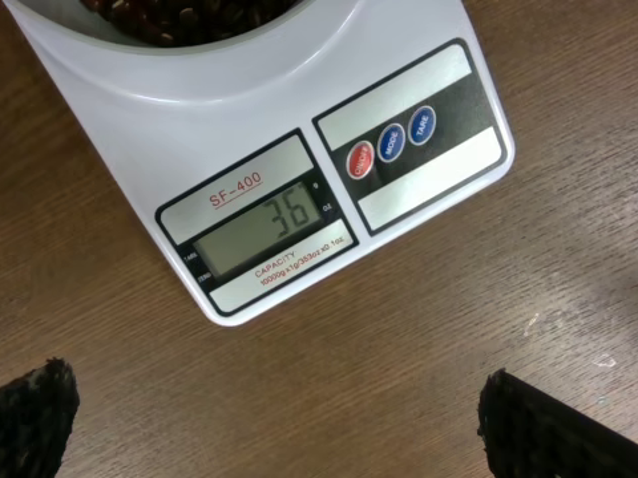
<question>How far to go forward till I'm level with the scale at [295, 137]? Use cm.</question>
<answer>10</answer>
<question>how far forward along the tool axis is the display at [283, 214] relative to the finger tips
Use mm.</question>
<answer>95</answer>
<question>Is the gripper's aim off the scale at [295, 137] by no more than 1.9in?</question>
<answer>yes</answer>
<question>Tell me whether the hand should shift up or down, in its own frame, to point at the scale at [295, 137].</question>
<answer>up</answer>
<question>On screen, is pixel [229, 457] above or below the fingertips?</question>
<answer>below</answer>
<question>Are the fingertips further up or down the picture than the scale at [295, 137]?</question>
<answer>down</answer>
